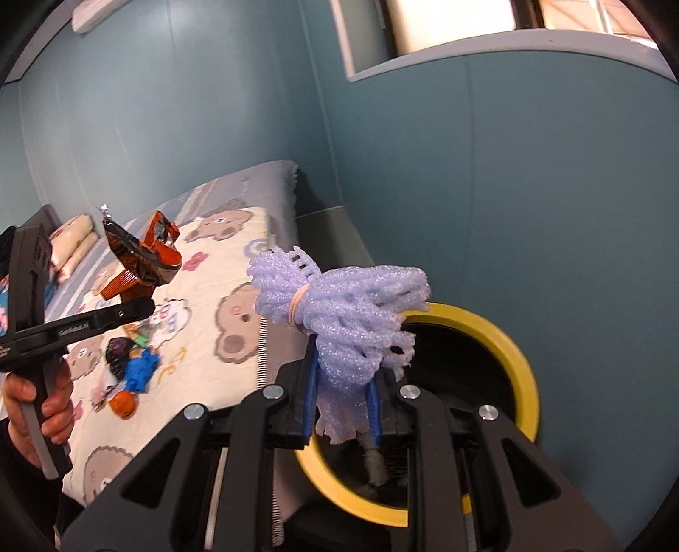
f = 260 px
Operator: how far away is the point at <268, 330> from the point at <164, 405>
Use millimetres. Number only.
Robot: 220
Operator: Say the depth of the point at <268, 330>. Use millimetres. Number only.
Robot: 411
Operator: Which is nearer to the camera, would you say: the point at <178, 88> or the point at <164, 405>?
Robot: point at <164, 405>
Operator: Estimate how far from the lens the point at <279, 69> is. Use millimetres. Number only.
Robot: 1231
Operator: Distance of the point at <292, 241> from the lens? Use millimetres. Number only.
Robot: 817
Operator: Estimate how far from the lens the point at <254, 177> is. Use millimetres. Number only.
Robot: 1298
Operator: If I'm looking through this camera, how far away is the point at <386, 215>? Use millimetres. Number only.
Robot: 863
